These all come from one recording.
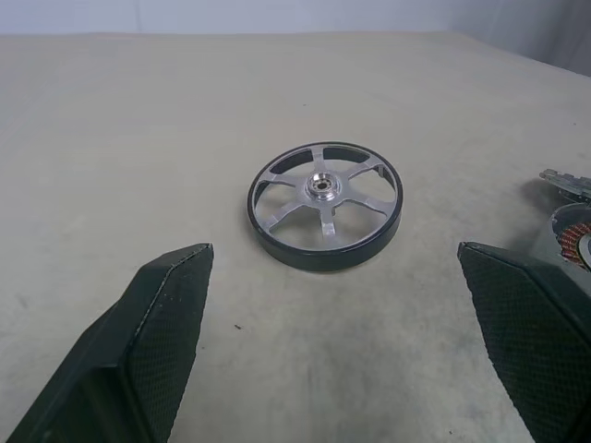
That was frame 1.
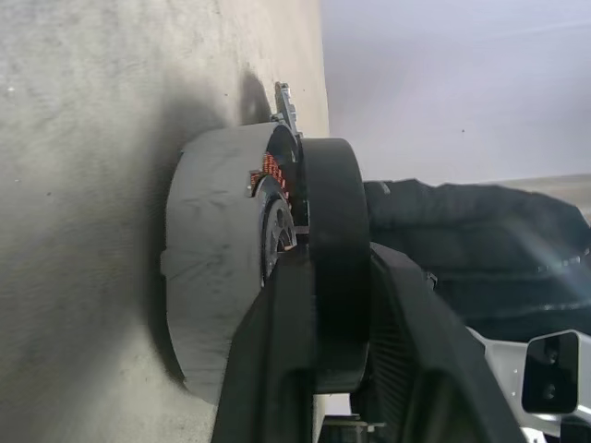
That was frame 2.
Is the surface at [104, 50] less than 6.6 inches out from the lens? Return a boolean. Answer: True
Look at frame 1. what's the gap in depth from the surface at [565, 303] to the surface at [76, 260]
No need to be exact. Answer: 4 inches
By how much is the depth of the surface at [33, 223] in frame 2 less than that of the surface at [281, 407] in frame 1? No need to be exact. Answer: 2 inches
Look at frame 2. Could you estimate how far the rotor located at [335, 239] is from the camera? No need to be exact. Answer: 3 inches
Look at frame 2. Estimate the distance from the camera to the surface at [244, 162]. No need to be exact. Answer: 4 inches
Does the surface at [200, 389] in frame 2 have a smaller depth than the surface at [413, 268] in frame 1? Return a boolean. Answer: True
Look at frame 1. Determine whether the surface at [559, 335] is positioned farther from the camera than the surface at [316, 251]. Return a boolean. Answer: False
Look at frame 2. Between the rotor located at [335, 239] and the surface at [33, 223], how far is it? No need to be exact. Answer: 2 inches
